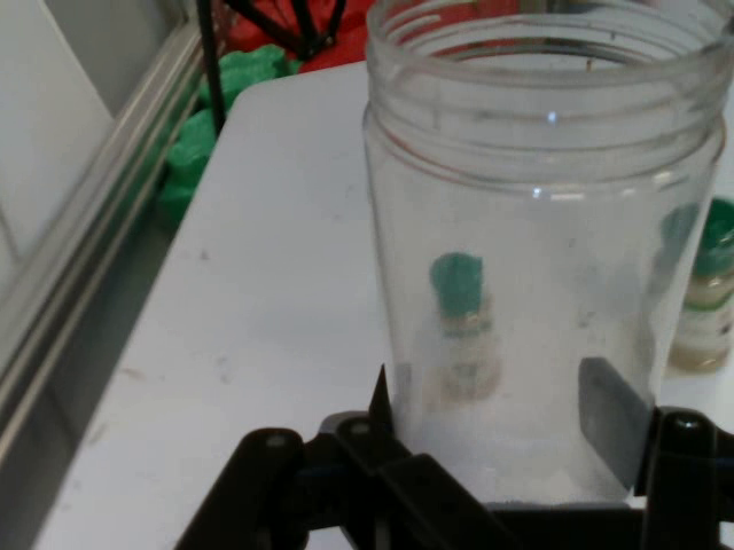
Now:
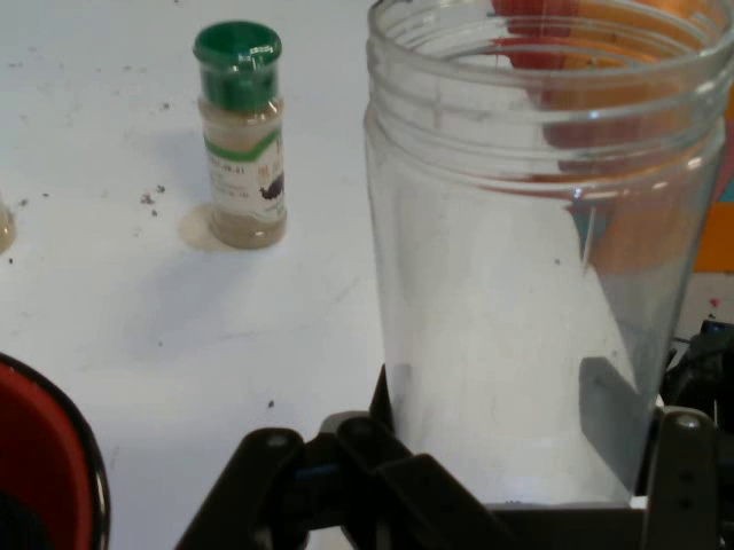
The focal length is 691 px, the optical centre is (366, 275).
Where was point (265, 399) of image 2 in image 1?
out of view
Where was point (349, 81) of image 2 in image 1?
out of view
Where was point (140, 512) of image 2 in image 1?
out of view
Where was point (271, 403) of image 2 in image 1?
out of view
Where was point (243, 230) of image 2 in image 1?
[700, 357]
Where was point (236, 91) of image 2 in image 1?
[713, 263]
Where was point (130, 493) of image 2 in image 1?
out of view
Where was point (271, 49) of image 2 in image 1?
out of view
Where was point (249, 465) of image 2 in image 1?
on the gripper
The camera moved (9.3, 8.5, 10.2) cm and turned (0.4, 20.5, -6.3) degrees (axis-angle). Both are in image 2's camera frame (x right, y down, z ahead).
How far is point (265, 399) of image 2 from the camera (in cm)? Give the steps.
Match in image 1: out of view, so can't triangulate
Depth ≈ 28.5 cm
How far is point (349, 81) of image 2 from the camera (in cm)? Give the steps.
Match in image 1: out of view, so can't triangulate
Depth ≈ 47.1 cm
